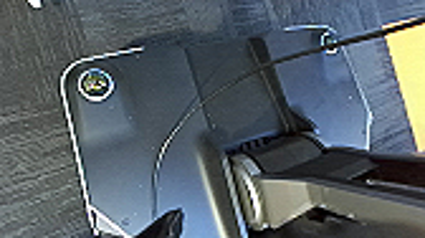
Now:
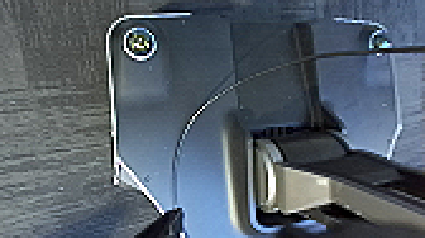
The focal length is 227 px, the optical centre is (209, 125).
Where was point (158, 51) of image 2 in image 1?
[115, 90]
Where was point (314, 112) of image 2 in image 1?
[286, 118]
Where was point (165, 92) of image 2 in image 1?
[130, 127]
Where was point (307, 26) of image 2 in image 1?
[260, 40]
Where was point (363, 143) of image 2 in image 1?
[338, 138]
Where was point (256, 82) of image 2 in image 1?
[222, 100]
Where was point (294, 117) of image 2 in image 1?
[268, 127]
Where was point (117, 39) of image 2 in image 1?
[72, 83]
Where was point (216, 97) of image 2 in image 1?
[182, 122]
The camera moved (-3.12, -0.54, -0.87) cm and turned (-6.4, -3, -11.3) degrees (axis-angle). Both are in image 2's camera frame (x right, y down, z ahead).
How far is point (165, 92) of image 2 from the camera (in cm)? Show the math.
Same point in image 1: (130, 127)
Lens distortion: small
Corrected for the turn = (130, 127) rotated by (6.4, 3, 11.3) degrees = (146, 88)
Shift in x = 146 - 165 = -19 px
Pixels from centre = 146 - 209 = -63 px
Depth = (focal length × move right - pixels from centre × move ahead) / shift = (227 × (-3.12) - (-63) × (-0.87)) / (-19) = (-708.24 - 54.81) / (-19) = -763.05 / (-19) = 40.2 cm
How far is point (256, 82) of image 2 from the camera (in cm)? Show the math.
Same point in image 1: (222, 100)
Lens distortion: small
Corrected for the turn = (222, 100) rotated by (6.4, 3, 11.3) degrees = (242, 78)
Shift in x = 242 - 256 = -14 px
Pixels from centre = 242 - 209 = 33 px
Depth = (focal length × move right - pixels from centre × move ahead) / shift = (227 × (-3.12) - 33 × (-0.87)) / (-14) = (-708.24 - (-28.71)) / (-14) = -679.53 / (-14) = 48.5 cm
